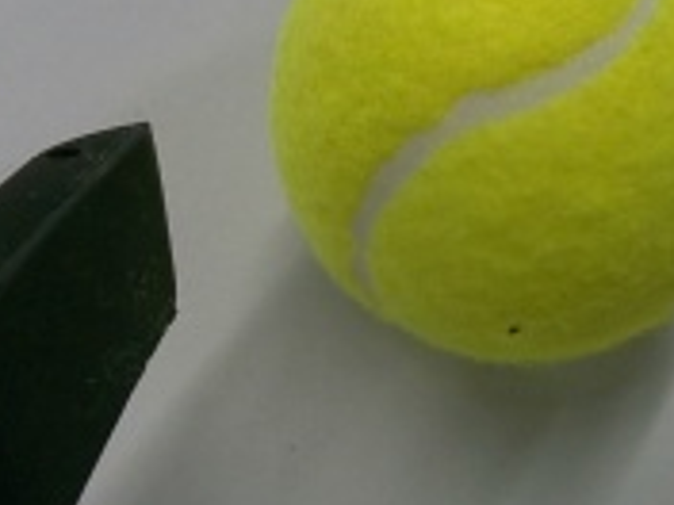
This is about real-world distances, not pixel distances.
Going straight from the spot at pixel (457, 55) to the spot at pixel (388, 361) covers 60 mm.
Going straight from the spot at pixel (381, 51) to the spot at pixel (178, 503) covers 71 mm.
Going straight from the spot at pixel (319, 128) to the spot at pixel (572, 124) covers 29 mm.
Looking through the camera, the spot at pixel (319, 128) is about 95 mm away.
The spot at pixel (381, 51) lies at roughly 87 mm from the camera.
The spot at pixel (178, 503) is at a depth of 121 mm.
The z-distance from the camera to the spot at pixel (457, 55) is 83 mm.
